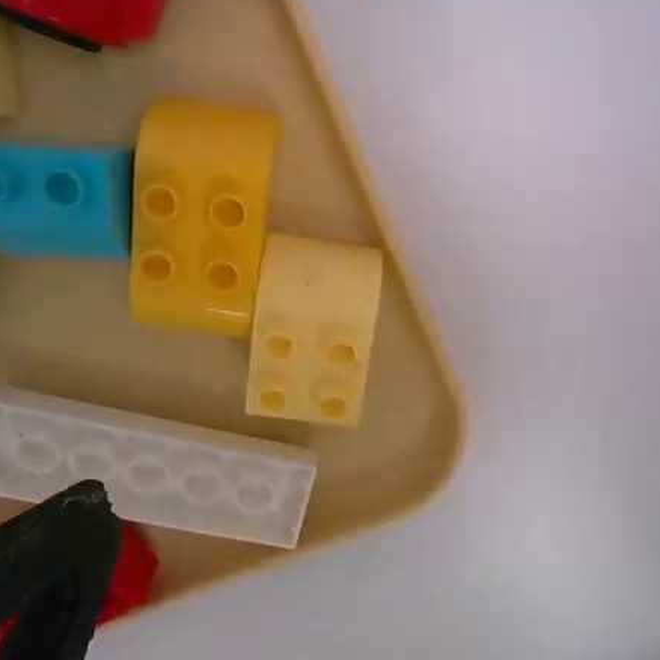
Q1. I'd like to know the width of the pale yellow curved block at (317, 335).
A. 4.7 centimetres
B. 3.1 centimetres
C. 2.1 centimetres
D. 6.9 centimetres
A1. B. 3.1 centimetres

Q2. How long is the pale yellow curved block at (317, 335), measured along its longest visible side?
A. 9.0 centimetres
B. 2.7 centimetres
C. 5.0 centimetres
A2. C. 5.0 centimetres

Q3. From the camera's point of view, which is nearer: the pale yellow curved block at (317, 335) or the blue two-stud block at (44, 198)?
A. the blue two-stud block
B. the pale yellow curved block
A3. A. the blue two-stud block

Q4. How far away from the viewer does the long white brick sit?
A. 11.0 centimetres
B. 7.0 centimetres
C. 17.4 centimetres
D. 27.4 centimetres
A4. C. 17.4 centimetres

